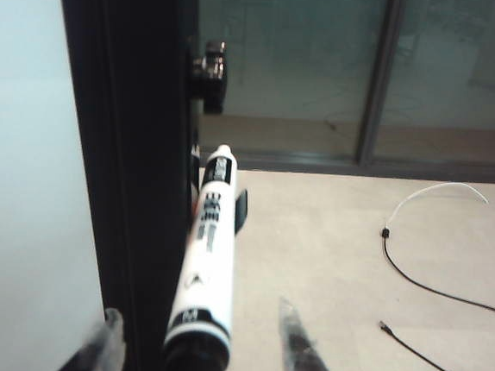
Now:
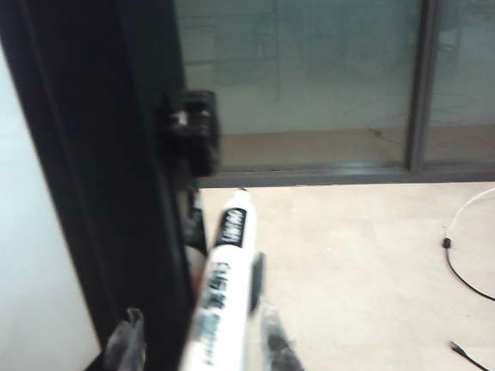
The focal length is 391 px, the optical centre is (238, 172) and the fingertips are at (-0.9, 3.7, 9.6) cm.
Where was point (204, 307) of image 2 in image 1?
[202, 220]
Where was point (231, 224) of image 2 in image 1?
[220, 167]
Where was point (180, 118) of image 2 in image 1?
[203, 63]
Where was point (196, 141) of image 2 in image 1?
[213, 83]
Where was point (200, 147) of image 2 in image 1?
[217, 88]
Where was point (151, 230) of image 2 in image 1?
[170, 152]
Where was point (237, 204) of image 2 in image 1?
[223, 155]
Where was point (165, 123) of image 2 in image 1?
[189, 68]
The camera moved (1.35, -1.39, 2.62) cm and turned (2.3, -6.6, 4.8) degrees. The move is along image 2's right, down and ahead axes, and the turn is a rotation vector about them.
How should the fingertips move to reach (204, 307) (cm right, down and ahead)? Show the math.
Match in image 1: (202, 220)
Lens distortion: small
Without the rotation = (202, 220) rotated by (-2.3, 6.6, -4.8) degrees = (252, 237)
Shift in y = 237 − 307 = -70 px
Pixels from centre = 237 − 172 = 65 px
Depth = (focal length × move down − pixels from centre × move ahead) ÷ shift = (391 × (-1.39) − 65 × 2.62) ÷ (-70) = (-543.49 − 170.3) ÷ (-70) = -713.79 ÷ (-70) = 10.2 cm
Right of the camera = (x − centre x) × depth ÷ focal length = (204 − 238) × 10.2 ÷ 391 = -0.9 cm
Down from the camera = (y − centre y) × depth ÷ focal length = (307 − 172) × 10.2 ÷ 391 = 3.5 cm
From the fingertips = (right, down, depth) − fingertips = (-0.9, 3.5, 10.2) − (-0.9, 3.7, 9.6) = (0.0, -0.2, 0.6) cm
Would closing now pinch that exact spot? maybe
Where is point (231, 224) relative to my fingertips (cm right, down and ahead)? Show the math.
Match in image 1: (220, 167)
Lens distortion: small
Without the rotation = (220, 167) rotated by (-2.3, 6.6, -4.8) degrees = (265, 182)
Shift in y = 182 − 224 = -42 px
Pixels from centre = 182 − 172 = 10 px
Depth = (focal length × move down − pixels from centre × move ahead) ÷ shift = (391 × (-1.39) − 10 × 2.62) ÷ (-42) = (-543.49 − 26.2) ÷ (-42) = -569.69 ÷ (-42) = 13.6 cm
Right of the camera = (x − centre x) × depth ÷ focal length = (231 − 238) × 13.6 ÷ 391 = -0.2 cm
Down from the camera = (y − centre y) × depth ÷ focal length = (224 − 172) × 13.6 ÷ 391 = 1.8 cm
From the fingertips = (right, down, depth) − fingertips = (-0.2, 1.8, 13.6) − (-0.9, 3.7, 9.6) = (0.7, -1.9, 4.0) cm
Would closing now pinch that exact spot? no
